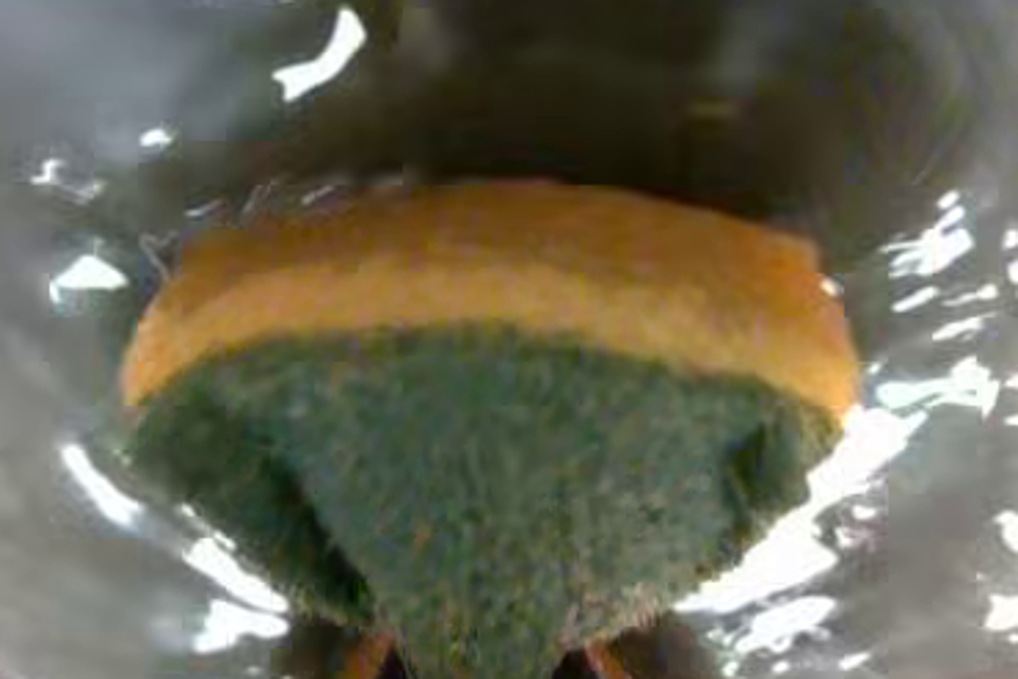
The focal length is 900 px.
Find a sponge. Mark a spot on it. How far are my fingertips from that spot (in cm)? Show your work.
Where the fingertips would meet: pixel (481, 654), depth ≈ 9.5 cm
Sponge: pixel (486, 387), depth ≈ 7.2 cm
Ahead = object depth - fingertip depth = 7.2 - 9.5 = -2.3 cm
Right of the fingertips ≈ 0.1 cm
Down from the fingertips ≈ -3.0 cm
Distance = sqrt(ahead^2 + right^2 + down^2) = sqrt((-2.3)^2 + 0.1^2 + (-3.0)^2) = 3.8 cm
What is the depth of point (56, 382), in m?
0.087
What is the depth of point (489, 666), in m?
0.076
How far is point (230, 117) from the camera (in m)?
0.077
